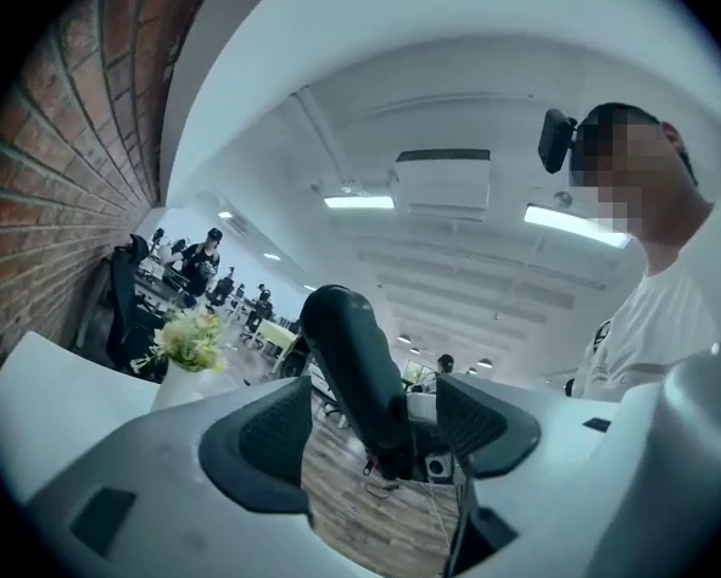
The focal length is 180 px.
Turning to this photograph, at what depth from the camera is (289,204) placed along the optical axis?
3.109m

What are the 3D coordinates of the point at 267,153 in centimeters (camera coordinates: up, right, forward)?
(215.0, -152.4, 240.2)

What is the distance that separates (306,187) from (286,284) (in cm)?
258.3

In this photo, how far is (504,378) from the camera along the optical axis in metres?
4.745

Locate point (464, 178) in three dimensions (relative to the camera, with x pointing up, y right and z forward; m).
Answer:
(0.964, 0.890, 1.309)

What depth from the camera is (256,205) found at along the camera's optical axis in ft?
8.920

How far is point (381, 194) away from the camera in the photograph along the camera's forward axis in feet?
6.731

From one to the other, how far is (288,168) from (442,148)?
2393mm

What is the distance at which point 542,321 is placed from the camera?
308.6 centimetres

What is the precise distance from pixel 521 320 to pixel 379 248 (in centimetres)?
392.0

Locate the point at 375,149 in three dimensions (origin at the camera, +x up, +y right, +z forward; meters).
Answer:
(1.691, 0.158, 1.906)

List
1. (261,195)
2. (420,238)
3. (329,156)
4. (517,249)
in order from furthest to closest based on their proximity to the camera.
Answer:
(420,238) > (261,195) > (517,249) > (329,156)

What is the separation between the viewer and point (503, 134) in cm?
109.2

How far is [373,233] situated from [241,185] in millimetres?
2608

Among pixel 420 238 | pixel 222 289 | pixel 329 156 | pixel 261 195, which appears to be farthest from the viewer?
pixel 222 289

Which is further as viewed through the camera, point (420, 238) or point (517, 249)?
point (420, 238)

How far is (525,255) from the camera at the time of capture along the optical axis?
2.211 meters

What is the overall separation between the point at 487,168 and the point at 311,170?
2.373m

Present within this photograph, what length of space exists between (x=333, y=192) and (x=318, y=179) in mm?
301

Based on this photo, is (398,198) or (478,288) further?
(478,288)

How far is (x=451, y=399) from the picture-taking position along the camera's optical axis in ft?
0.228

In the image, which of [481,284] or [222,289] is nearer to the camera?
[481,284]

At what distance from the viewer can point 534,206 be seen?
1199 mm
